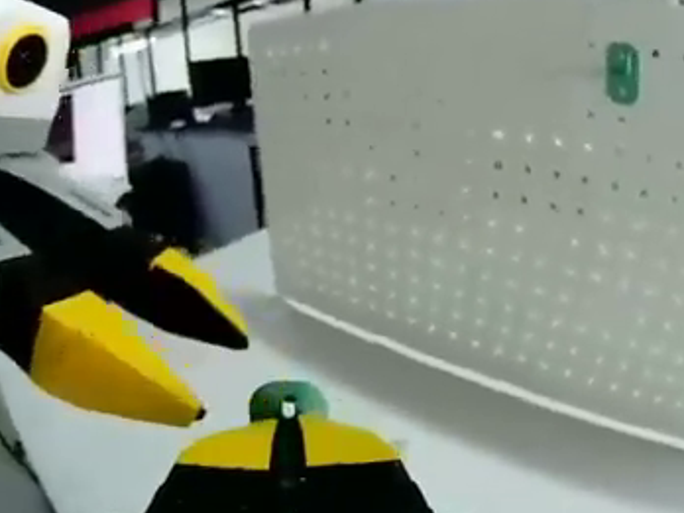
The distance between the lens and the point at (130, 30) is 55.6 cm.
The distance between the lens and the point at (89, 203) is 14.7 cm.
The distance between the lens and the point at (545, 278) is 33.5 cm.
